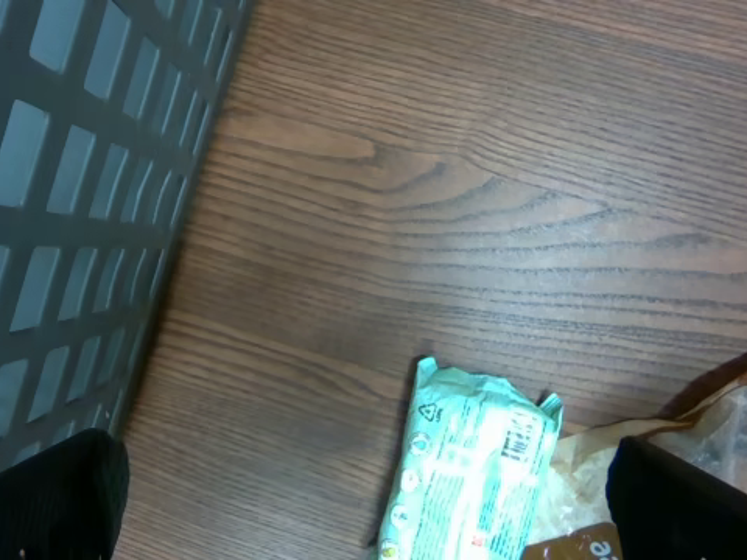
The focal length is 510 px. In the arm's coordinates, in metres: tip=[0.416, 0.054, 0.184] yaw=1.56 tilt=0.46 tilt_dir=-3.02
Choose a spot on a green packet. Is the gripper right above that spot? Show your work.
Green packet: at (480, 437)
Going straight down, the gripper lands at: (379, 341)
Offset right in the picture ≈ 0.052 m
Offset up in the picture ≈ -0.045 m
Picture right, in the arm's axes = (cos(yaw), sin(yaw)) = (cos(1.56), sin(1.56)) = (0.011, 1.000)
Picture up, in the arm's axes = (-sin(yaw), cos(yaw)) = (-1.000, 0.011)
Move = offset right × picture right + offset up × picture up = 0.052 × (0.011, 1.000) + (-0.045) × (-1.000, 0.011) = (0.046, 0.052) m
New position = tip + move = (0.416, 0.054) + (0.046, 0.052) = (0.462, 0.106) m
Distance to move = √(0.046² + 0.052²) = 0.069 m
Lined up (within 0.02 m)? 0.069 ≥ 0.02, so no
